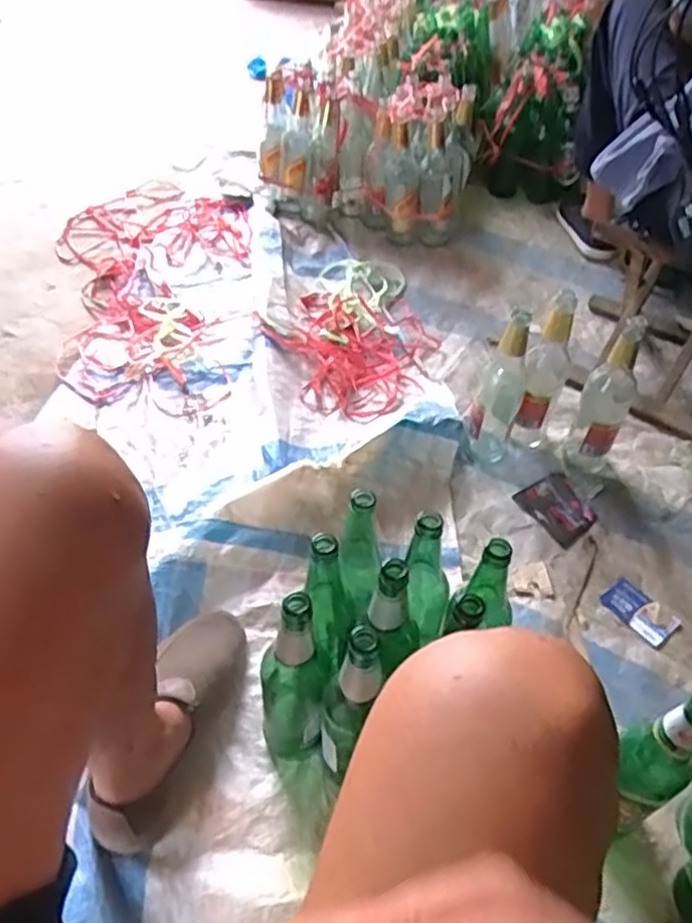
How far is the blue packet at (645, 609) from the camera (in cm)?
96.9
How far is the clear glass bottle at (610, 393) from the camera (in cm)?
107.7
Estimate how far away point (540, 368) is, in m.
1.075
